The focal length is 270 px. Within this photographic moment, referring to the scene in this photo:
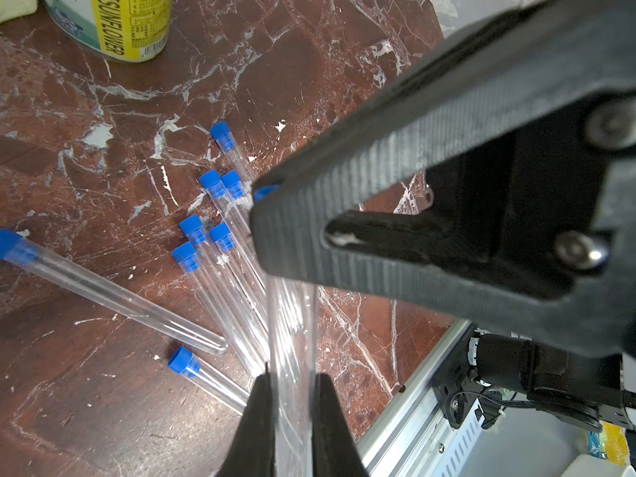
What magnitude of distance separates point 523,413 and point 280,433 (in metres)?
0.573

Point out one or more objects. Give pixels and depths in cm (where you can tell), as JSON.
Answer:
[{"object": "jar", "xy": [121, 25], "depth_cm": 16.8}, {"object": "blue stopper", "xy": [2, 243], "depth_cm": 13.9}, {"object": "clear test tube", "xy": [292, 322]}]

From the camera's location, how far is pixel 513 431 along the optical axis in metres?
0.451

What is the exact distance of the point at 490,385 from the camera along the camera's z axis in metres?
0.405

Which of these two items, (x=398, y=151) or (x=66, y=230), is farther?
(x=66, y=230)

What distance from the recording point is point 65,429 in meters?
0.154

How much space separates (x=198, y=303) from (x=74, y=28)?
0.664ft

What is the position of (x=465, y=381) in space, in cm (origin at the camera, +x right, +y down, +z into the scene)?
(19.5, 17.9, 37.8)

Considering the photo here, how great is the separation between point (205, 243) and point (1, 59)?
6.71 inches

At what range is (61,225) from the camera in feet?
0.538

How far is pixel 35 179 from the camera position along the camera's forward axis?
0.159 m

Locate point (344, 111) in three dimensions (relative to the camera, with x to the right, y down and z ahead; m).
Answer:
(0.031, -0.145, 0.331)

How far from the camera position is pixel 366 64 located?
366mm

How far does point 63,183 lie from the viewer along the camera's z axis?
0.549 feet

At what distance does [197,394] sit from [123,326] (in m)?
0.074

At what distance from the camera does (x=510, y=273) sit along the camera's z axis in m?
0.067

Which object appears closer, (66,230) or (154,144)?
(66,230)

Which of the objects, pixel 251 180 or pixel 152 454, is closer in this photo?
pixel 152 454
